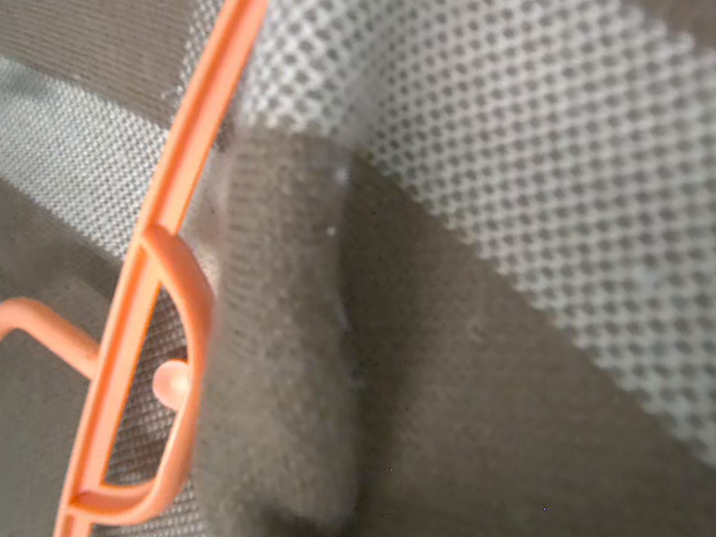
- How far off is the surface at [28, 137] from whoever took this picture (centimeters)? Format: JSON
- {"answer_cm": 12.4}
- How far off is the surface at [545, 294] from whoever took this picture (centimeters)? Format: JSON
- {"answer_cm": 7.4}
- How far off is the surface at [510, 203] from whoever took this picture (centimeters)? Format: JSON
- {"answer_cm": 7.5}
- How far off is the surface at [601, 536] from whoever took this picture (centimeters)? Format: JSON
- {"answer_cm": 7.2}
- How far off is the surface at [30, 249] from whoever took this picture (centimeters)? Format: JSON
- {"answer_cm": 12.6}
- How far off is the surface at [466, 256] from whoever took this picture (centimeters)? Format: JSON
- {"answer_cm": 7.8}
